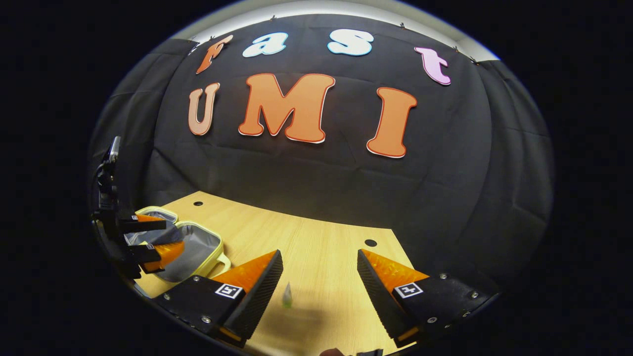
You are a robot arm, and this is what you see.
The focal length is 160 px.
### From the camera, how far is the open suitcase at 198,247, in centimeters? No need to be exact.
37 cm, roughly.

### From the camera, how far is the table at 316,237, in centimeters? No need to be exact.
59 cm, roughly.

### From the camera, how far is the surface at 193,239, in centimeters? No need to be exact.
39 cm, roughly.

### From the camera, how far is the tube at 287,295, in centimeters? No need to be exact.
31 cm, roughly.

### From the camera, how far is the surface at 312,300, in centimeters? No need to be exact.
30 cm, roughly.

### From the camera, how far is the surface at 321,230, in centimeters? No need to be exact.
65 cm, roughly.

